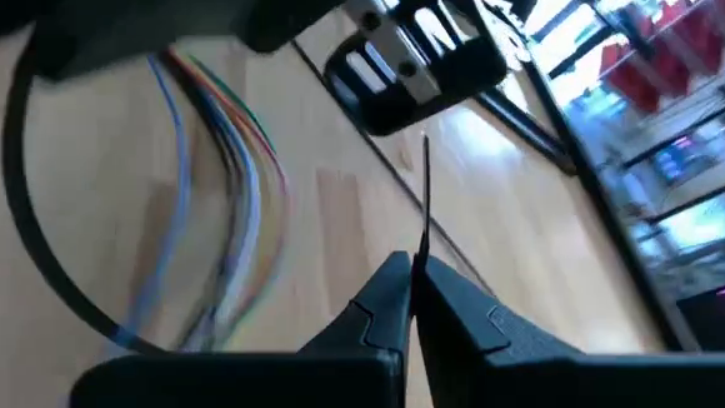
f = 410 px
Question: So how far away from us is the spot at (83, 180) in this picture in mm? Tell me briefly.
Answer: The depth of the spot at (83, 180) is 163 millimeters.

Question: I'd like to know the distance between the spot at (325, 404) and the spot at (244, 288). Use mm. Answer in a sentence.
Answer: A straight line from the spot at (325, 404) to the spot at (244, 288) would be 153 millimeters long.

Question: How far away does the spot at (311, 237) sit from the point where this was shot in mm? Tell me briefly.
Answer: The spot at (311, 237) sits 214 millimeters from the camera.

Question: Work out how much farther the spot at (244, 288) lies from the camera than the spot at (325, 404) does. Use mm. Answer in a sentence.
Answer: Along the optical axis, the spot at (244, 288) is offset behind the spot at (325, 404) by 144 millimeters.

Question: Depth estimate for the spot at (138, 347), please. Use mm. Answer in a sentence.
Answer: The camera is separated from the spot at (138, 347) by 145 millimeters.

